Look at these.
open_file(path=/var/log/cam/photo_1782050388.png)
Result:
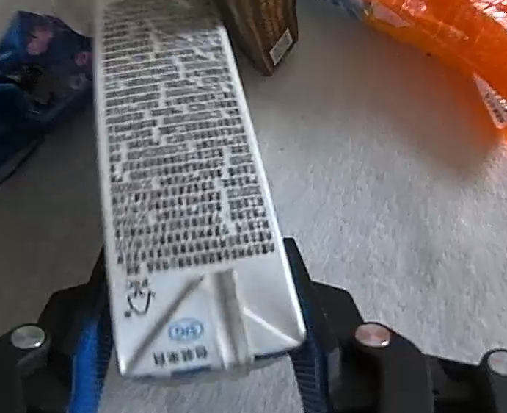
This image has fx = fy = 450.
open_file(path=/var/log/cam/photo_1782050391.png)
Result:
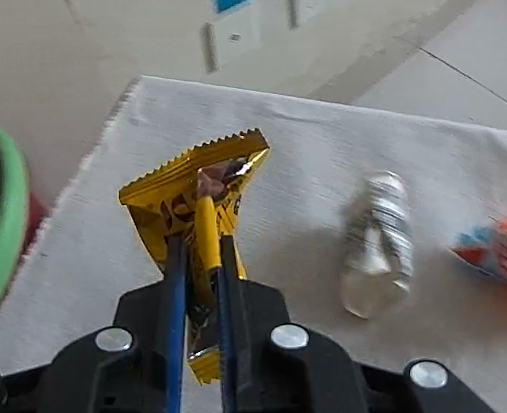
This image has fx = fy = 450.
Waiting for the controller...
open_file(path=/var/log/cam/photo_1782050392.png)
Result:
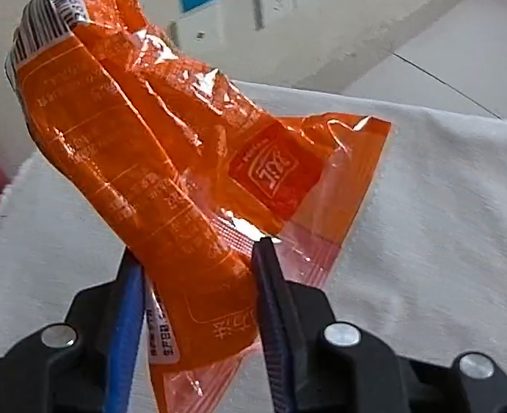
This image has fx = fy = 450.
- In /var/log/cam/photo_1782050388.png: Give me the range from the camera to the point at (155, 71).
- 110 mm
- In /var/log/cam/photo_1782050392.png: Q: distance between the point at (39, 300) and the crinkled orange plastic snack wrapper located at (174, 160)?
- 262 mm
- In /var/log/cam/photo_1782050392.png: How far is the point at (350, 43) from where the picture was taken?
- 1017 mm
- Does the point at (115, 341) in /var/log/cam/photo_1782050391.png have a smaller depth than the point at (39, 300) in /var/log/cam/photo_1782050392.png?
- yes
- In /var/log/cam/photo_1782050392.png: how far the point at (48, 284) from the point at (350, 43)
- 912 mm
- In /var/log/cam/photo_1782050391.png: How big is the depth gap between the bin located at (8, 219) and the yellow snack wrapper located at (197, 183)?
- 177 mm
